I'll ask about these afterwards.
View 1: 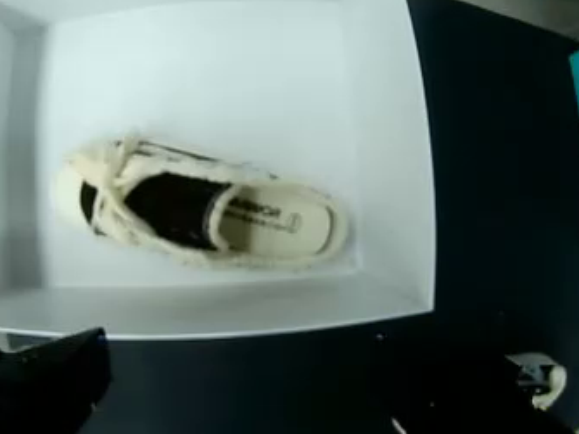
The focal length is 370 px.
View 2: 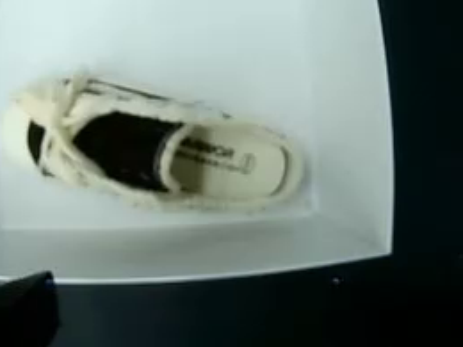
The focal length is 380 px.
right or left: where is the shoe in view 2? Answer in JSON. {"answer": "left"}
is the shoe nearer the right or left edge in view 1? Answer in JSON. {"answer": "left"}
